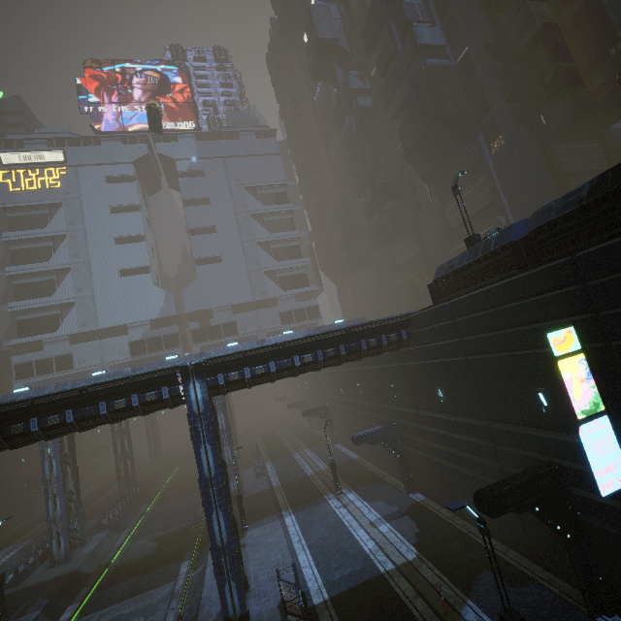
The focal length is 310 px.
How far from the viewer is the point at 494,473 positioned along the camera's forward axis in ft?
48.0

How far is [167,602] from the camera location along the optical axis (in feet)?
61.2

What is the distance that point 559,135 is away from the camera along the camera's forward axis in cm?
2650

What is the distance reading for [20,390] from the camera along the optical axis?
88.3 feet

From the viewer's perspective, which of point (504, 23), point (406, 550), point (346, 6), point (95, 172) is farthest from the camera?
point (95, 172)

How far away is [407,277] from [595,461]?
34.6 metres

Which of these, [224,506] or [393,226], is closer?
[224,506]

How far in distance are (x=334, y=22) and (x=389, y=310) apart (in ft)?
139

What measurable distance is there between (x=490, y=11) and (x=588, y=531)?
131ft

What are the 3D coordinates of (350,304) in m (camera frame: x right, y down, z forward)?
(8.32, -1.30, 64.12)

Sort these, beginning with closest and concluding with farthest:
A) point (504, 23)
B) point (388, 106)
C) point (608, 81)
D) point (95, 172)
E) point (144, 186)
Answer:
point (608, 81) < point (504, 23) < point (388, 106) < point (95, 172) < point (144, 186)

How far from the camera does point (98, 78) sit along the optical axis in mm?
60094

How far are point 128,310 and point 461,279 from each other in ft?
175

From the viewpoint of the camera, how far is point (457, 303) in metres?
14.8

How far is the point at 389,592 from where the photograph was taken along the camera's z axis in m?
13.8

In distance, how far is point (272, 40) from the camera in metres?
71.5

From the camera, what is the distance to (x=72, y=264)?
52125 millimetres

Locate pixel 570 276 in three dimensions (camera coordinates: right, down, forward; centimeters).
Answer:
(825, -110, 988)

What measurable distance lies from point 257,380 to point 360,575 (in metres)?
10.8

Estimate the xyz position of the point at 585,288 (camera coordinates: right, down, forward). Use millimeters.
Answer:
(8569, -680, 9672)

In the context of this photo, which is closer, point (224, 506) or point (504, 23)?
point (224, 506)

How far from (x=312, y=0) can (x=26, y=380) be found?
2788 inches

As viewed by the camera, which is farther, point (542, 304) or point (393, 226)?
point (393, 226)
